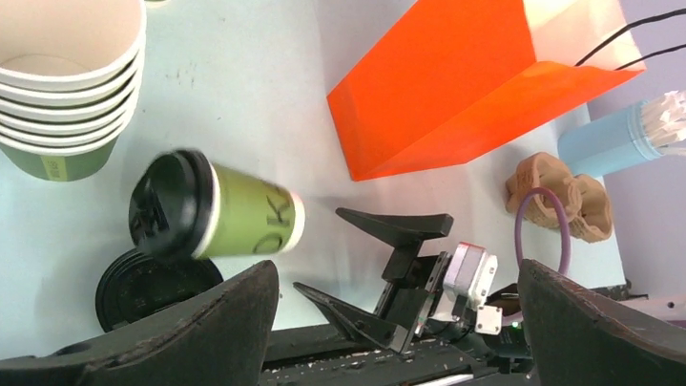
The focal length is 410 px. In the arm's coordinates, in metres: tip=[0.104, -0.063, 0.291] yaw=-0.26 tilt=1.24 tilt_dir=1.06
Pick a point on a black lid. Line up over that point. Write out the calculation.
Black lid: pixel (171, 199)
Going straight down, the gripper lands at: (217, 311)
Error right in the picture ≈ -0.059 m
Error up in the picture ≈ 0.069 m
Picture right, in the arm's axes = (cos(yaw), sin(yaw)) = (cos(-0.26), sin(-0.26)) = (0.966, -0.257)
Picture up, in the arm's axes = (-sin(yaw), cos(yaw)) = (0.257, 0.966)
Move = error right · picture right + error up · picture up = -0.059 · (0.966, -0.257) + 0.069 · (0.257, 0.966) = (-0.039, 0.082) m
Goal = tip + move = (0.104, -0.063) + (-0.039, 0.082) = (0.065, 0.019) m
Distance to move = √((-0.039)² + 0.082²) = 0.091 m
Lined up before moving (within 0.02 m)? 0.091 ≥ 0.02, so no
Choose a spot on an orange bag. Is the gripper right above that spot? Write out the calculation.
Orange bag: pixel (468, 76)
Going straight down, the gripper lands at: (217, 311)
Error right in the picture ≈ 0.129 m
Error up in the picture ≈ 0.181 m
Picture right, in the arm's axes = (cos(yaw), sin(yaw)) = (cos(-0.26), sin(-0.26)) = (0.966, -0.257)
Picture up, in the arm's axes = (-sin(yaw), cos(yaw)) = (0.257, 0.966)
Move = error right · picture right + error up · picture up = 0.129 · (0.966, -0.257) + 0.181 · (0.257, 0.966) = (0.171, 0.142) m
Goal = tip + move = (0.104, -0.063) + (0.171, 0.142) = (0.275, 0.079) m
Distance to move = √(0.171² + 0.142²) = 0.222 m
Lined up (within 0.02 m)? 0.222 ≥ 0.02, so no
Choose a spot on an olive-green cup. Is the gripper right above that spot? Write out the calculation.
Olive-green cup: pixel (67, 164)
Going straight down, the gripper lands at: (217, 311)
Error right in the picture ≈ -0.122 m
Error up in the picture ≈ 0.091 m
Picture right, in the arm's axes = (cos(yaw), sin(yaw)) = (cos(-0.26), sin(-0.26)) = (0.966, -0.257)
Picture up, in the arm's axes = (-sin(yaw), cos(yaw)) = (0.257, 0.966)
Move = error right · picture right + error up · picture up = -0.122 · (0.966, -0.257) + 0.091 · (0.257, 0.966) = (-0.094, 0.119) m
Goal = tip + move = (0.104, -0.063) + (-0.094, 0.119) = (0.010, 0.056) m
Distance to move = √((-0.094)² + 0.119²) = 0.152 m
Lined up (within 0.02 m)? 0.152 ≥ 0.02, so no
